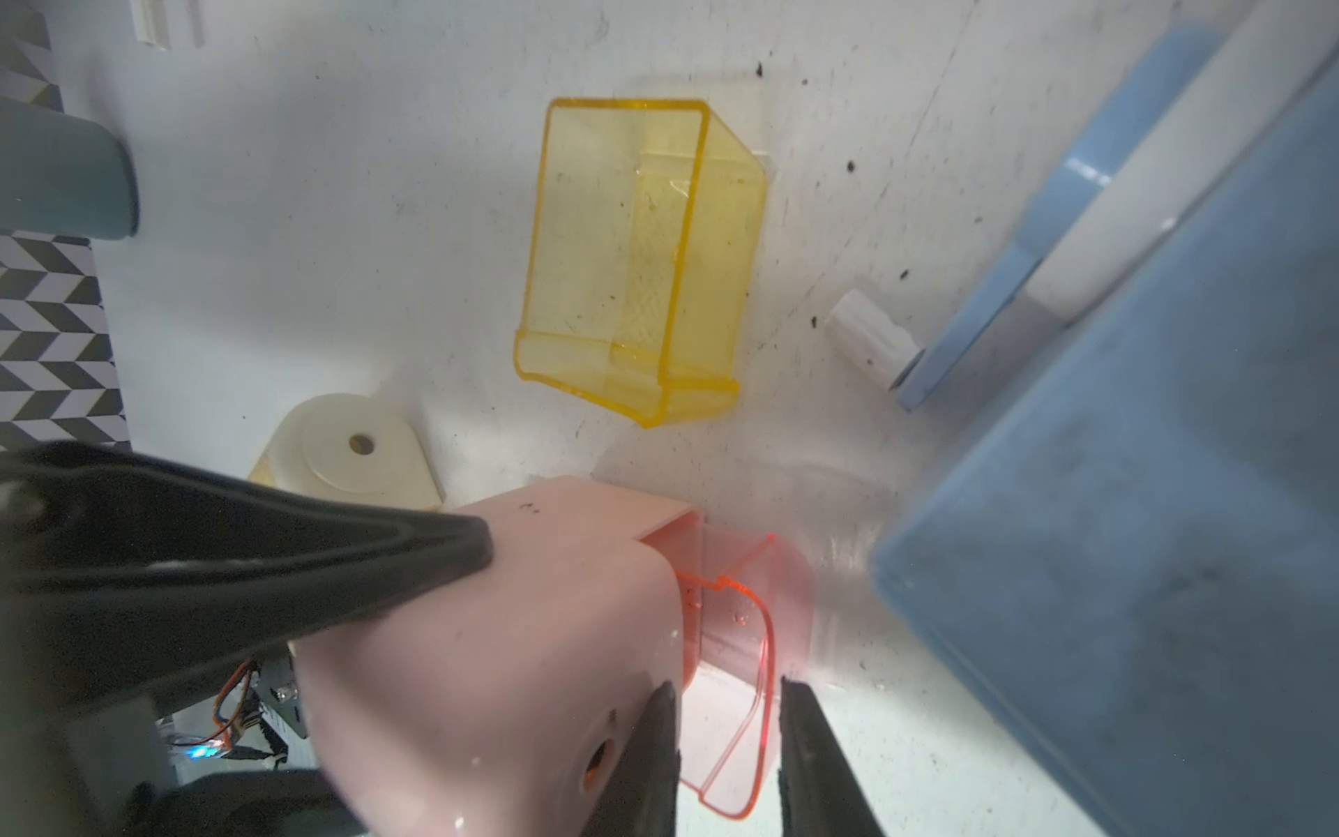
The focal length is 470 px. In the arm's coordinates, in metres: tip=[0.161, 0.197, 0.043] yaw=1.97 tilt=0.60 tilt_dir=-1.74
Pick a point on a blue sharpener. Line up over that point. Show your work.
Blue sharpener: at (1124, 507)
Going straight down, the gripper lands at: (777, 617)
Error right in the picture ≈ 0.054 m
Error up in the picture ≈ 0.050 m
Picture right, in the arm's axes = (cos(yaw), sin(yaw)) = (cos(1.97), sin(1.97)) = (-0.389, 0.921)
Picture up, in the arm's axes = (-sin(yaw), cos(yaw)) = (-0.921, -0.389)
Move = error right × picture right + error up × picture up = 0.054 × (-0.389, 0.921) + 0.050 × (-0.921, -0.389) = (-0.067, 0.030) m
Goal = tip + move = (0.161, 0.197) + (-0.067, 0.030) = (0.094, 0.227) m
Distance to move = √((-0.067)² + 0.030²) = 0.073 m
Lined up already (within 0.02 m)? 0.073 ≥ 0.02, so no
